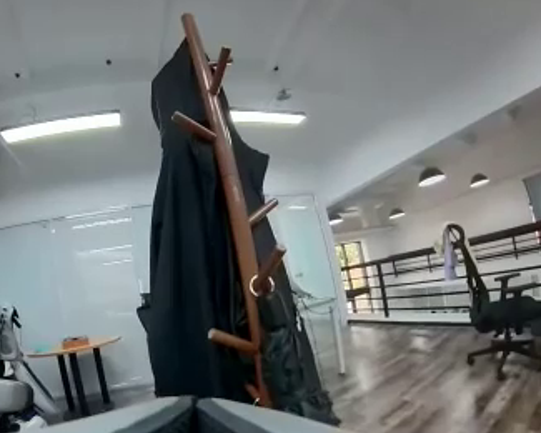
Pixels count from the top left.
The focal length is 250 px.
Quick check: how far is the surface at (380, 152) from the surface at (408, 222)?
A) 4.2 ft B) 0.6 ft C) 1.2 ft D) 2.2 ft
A)
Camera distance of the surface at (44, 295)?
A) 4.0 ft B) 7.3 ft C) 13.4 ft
B)
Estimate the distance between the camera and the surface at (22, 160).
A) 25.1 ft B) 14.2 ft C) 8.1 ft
C)
